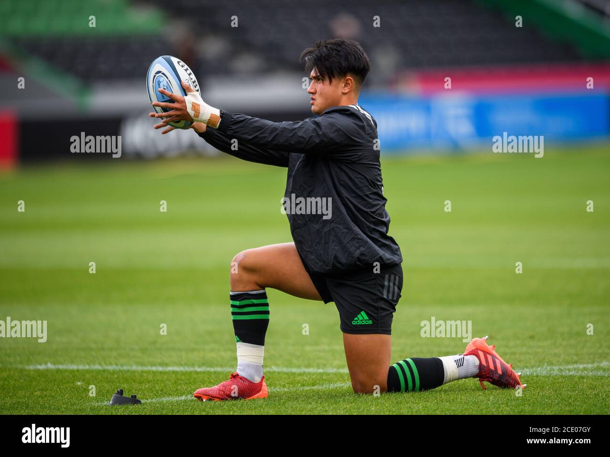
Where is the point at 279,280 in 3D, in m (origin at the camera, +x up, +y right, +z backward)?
(-0.32, -0.15, -5.21)

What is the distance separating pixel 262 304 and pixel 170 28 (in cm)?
3195

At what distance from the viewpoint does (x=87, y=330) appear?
777 centimetres

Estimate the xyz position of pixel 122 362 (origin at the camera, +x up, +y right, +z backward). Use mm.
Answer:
(-1016, -1386, -6463)

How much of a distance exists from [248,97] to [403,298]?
20.7 metres

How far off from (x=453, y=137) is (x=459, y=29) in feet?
28.5

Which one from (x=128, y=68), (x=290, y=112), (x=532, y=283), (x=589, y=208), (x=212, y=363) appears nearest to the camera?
(x=212, y=363)

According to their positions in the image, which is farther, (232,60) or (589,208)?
(232,60)

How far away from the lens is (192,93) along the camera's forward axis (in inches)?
200

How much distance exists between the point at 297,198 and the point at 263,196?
1581cm

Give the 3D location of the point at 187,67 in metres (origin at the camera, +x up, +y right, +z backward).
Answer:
(1.01, -0.74, -5.35)

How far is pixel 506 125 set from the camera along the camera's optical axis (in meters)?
25.3

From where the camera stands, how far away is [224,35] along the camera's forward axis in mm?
34911

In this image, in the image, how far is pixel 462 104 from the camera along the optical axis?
25.6 meters

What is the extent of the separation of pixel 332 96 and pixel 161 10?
3298 centimetres

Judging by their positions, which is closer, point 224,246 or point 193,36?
point 224,246

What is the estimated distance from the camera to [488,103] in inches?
997

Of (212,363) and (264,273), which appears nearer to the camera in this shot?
(264,273)

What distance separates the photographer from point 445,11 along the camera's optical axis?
1351 inches

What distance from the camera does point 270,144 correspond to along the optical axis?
4860 mm

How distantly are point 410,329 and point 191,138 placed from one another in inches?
789

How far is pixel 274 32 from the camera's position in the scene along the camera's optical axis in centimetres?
3422
